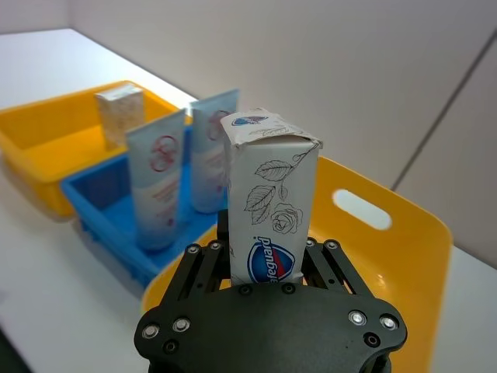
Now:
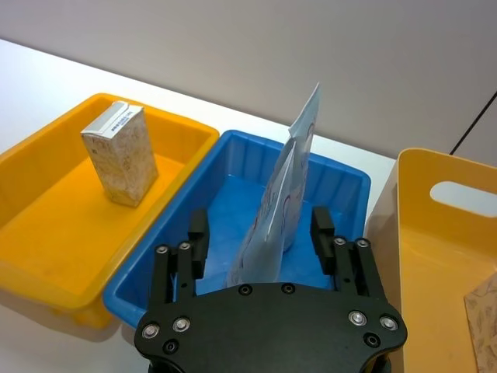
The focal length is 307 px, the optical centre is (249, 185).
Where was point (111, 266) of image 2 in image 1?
[75, 168]
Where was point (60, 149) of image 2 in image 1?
[86, 109]
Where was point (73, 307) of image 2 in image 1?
[43, 180]
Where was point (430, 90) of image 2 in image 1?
[376, 129]
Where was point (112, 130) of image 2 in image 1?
[114, 96]
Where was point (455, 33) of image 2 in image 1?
[392, 85]
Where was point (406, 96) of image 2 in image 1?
[357, 131]
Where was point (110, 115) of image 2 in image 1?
[118, 89]
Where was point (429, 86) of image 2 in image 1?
[375, 125]
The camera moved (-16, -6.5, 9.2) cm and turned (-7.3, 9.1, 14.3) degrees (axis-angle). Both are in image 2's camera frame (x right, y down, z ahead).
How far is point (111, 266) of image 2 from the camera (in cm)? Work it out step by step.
Match in image 1: (75, 168)
Lens distortion: small
With the camera's turn undone = (75, 168) rotated by (7.3, -9.1, -14.3) degrees = (-1, 180)
Disparity in x = -1 - 111 = -112 px
Pixels from centre = -1 - 249 = -250 px
Depth = (focal length × move right - pixels from centre × move ahead) / disparity = (307 × (-16) - (-250) × 9.2) / (-112) = (-4912 - (-2300)) / (-112) = -2612 / (-112) = 23.3 cm
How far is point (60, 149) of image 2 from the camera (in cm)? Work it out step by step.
Match in image 1: (86, 109)
Lens distortion: small
With the camera's turn undone = (86, 109) rotated by (7.3, -9.1, -14.3) degrees = (-12, 112)
Disparity in x = -12 - 60 = -72 px
Pixels from centre = -12 - 249 = -261 px
Depth = (focal length × move right - pixels from centre × move ahead) / disparity = (307 × (-16) - (-261) × 9.2) / (-72) = (-4912 - (-2401.2)) / (-72) = -2510.8 / (-72) = 34.9 cm
